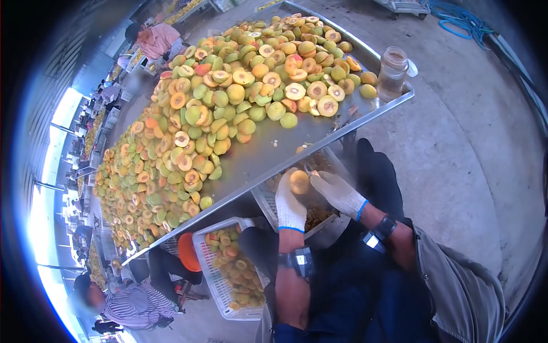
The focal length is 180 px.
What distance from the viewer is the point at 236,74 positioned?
1.698 ft

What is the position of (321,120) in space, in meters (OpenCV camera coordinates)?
(0.110, -0.194, 0.584)

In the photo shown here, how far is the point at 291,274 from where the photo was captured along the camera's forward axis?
0.362 meters

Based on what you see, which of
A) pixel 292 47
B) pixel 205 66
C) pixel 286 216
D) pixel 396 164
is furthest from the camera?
pixel 396 164

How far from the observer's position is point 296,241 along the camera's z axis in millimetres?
401

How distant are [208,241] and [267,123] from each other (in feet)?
2.449

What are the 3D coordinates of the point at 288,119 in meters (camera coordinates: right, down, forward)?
(-0.004, -0.193, 0.577)

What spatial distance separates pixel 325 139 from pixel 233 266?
772mm

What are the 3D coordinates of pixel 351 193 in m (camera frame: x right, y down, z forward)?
(0.136, 0.037, 0.375)

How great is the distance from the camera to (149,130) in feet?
1.817

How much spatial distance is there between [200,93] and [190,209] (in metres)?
0.463

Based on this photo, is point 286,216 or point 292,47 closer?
point 286,216

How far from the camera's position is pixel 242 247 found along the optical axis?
543 mm

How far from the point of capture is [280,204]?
1.342ft

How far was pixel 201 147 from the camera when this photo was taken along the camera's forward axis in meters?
0.600

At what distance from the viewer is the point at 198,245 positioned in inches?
31.87

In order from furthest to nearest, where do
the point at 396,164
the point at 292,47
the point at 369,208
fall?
1. the point at 396,164
2. the point at 292,47
3. the point at 369,208

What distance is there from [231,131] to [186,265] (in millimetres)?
893

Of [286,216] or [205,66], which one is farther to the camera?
[205,66]

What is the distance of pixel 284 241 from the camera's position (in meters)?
0.399

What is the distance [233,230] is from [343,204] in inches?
27.71

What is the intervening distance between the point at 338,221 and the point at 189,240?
34.31 inches
